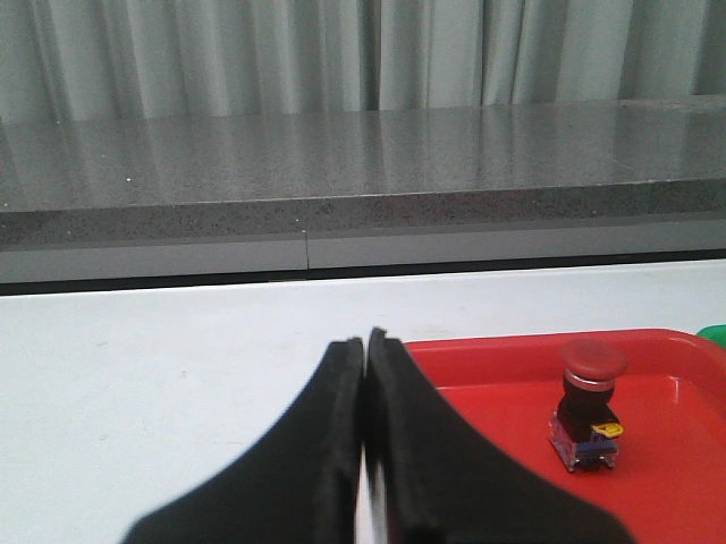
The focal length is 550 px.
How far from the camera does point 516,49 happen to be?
1191 mm

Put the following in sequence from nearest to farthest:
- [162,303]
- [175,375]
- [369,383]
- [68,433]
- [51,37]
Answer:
[369,383]
[68,433]
[175,375]
[162,303]
[51,37]

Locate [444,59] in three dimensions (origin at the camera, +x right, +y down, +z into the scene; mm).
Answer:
(169, -395, 1177)

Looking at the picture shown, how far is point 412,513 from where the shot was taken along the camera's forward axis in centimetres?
6.2

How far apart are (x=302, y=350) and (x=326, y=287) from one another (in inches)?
5.02

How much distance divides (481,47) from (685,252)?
0.692 m

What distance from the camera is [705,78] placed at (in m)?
1.234

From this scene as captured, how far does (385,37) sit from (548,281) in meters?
0.730

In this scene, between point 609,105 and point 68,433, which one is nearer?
point 68,433

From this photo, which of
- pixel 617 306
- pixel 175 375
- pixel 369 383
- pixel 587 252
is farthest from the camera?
pixel 587 252

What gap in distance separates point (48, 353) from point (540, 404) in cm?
43.6

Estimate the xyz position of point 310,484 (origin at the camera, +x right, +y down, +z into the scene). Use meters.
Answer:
(-0.006, 0.029, 0.067)

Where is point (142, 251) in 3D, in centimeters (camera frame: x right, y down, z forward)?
(-25.1, 0.5, 63.2)

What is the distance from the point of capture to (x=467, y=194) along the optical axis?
61.0cm

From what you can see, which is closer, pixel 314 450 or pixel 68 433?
pixel 314 450

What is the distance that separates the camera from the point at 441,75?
3.902 ft

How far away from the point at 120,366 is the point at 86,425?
0.253ft

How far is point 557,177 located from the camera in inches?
25.47

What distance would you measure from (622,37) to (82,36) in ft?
3.592

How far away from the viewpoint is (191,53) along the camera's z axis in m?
1.143

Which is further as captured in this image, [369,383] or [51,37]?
[51,37]

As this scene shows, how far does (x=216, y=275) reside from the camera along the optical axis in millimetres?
651

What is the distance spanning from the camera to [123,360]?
500mm
